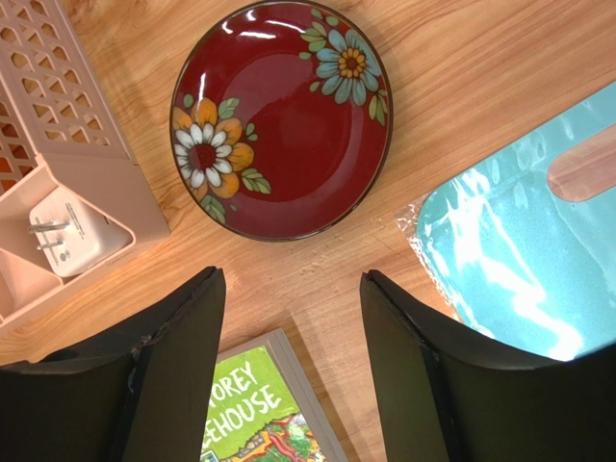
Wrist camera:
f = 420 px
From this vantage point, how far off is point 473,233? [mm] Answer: 267 mm
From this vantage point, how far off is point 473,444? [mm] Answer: 62 mm
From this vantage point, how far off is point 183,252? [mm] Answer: 330 mm
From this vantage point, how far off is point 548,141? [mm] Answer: 249 mm
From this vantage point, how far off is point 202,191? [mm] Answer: 301 mm
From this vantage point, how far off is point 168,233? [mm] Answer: 328 mm
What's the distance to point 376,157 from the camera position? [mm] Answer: 258 mm
